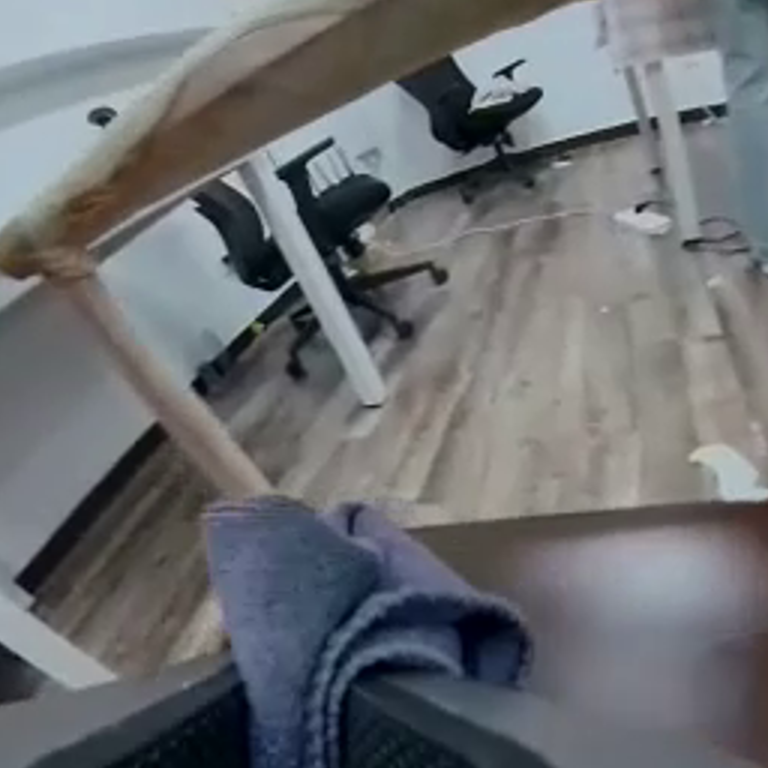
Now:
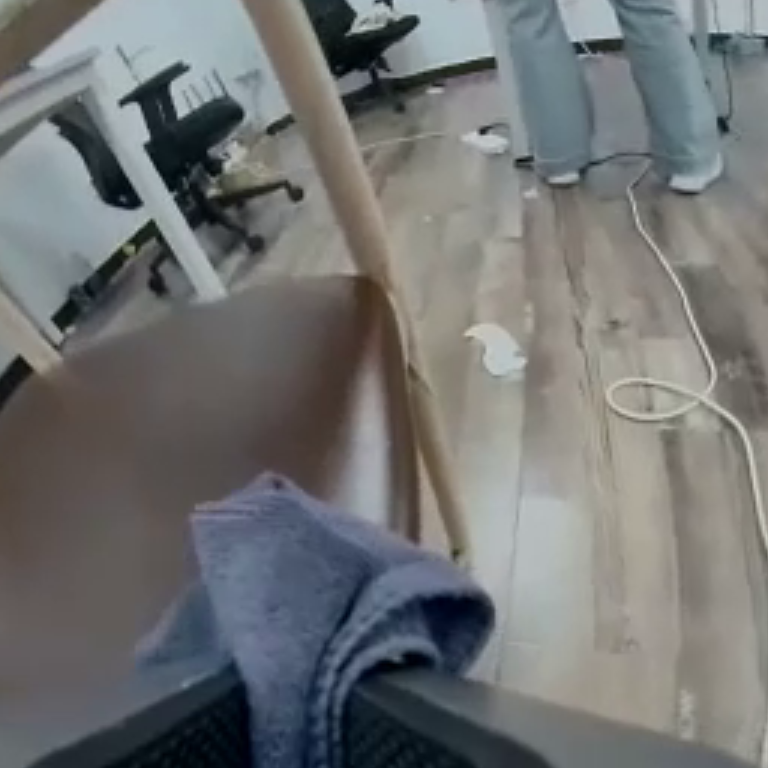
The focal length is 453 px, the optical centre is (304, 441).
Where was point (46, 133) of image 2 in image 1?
[187, 207]
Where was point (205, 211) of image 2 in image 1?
[347, 293]
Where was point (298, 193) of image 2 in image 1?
[442, 275]
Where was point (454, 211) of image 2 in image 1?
[633, 301]
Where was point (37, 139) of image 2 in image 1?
[179, 212]
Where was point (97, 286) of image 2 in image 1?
[226, 365]
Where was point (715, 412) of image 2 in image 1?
out of view
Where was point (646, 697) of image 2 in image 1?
out of view
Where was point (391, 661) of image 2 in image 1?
on the gripper
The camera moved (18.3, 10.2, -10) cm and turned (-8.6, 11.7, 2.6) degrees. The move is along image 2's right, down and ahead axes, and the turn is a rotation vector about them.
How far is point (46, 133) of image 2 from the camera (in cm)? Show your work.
Match in image 1: (187, 207)
Lens distortion: too large to triangulate
Depth by eye ~ 159.2 cm
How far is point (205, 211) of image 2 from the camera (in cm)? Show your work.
Match in image 1: (347, 293)
Lens distortion: too large to triangulate
Depth by eye ~ 157.7 cm
